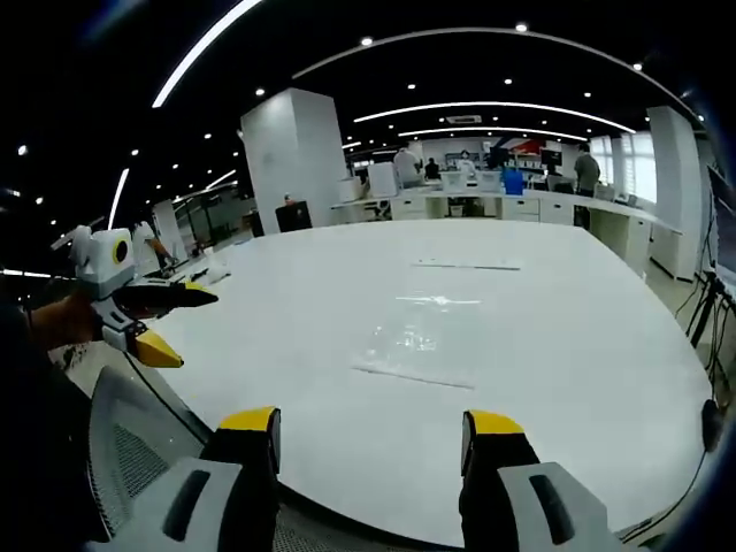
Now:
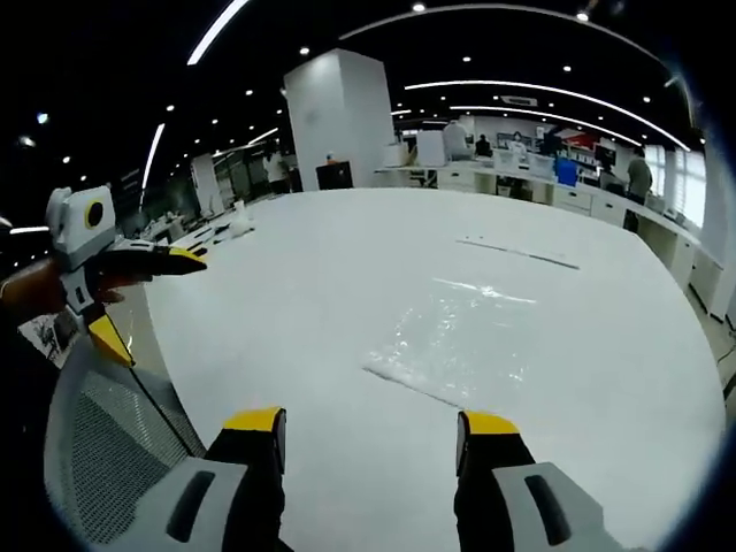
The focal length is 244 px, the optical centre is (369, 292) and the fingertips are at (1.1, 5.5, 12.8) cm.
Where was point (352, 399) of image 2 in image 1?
[351, 390]
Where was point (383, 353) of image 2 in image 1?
[367, 355]
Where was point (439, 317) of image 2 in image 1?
[408, 324]
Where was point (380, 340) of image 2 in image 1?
[362, 347]
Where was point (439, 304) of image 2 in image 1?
[406, 314]
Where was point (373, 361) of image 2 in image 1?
[360, 362]
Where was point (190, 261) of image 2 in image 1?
[204, 294]
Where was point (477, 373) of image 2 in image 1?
[448, 361]
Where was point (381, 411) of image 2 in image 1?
[375, 395]
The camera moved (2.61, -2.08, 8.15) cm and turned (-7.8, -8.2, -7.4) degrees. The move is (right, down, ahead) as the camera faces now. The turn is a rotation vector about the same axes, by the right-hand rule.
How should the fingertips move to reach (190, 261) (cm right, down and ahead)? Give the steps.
Same point in image 1: (204, 294)
Lens distortion: too large to triangulate
Depth by eye ≈ 21.0 cm
Right of the camera ≈ -19.3 cm
Down from the camera ≈ -3.4 cm
Offset = (right, down, depth) - fingertips = (-19.3, -3.4, 21.0) - (1.1, 5.5, 12.8) = (-20.4, -8.9, 8.2) cm
Between the fingers? no
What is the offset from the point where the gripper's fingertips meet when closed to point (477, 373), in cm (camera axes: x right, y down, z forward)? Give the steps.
Same point in image 1: (448, 361)
Lens distortion: too large to triangulate
Depth by eye ≈ 22.7 cm
Right of the camera ≈ 11.4 cm
Down from the camera ≈ 8.4 cm
Offset = (right, down, depth) - fingertips = (11.4, 8.4, 22.7) - (1.1, 5.5, 12.8) = (10.3, 2.9, 9.9) cm
Between the fingers? no
